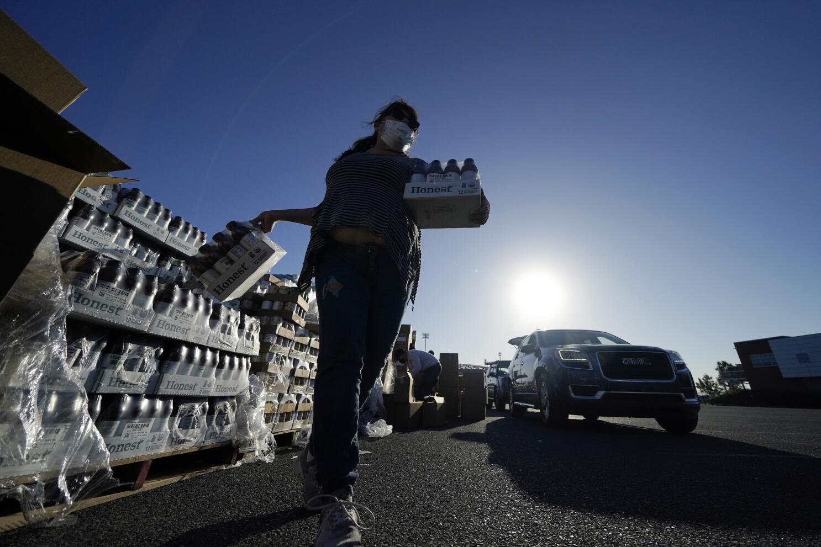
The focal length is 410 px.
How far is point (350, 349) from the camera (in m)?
1.600
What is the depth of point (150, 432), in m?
2.051
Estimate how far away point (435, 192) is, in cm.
181.8
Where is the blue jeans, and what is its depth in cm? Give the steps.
Position in the image: (351, 349)
Edges: (331, 491), (366, 245)
Size in the image = sqrt((366 - 331)^2 + (491 - 245)^2) = 248 px
Physical size: about 99.4 cm
Depth = focal length * physical size / size in the image = 410 * 99.4 / 248 = 164.3 cm
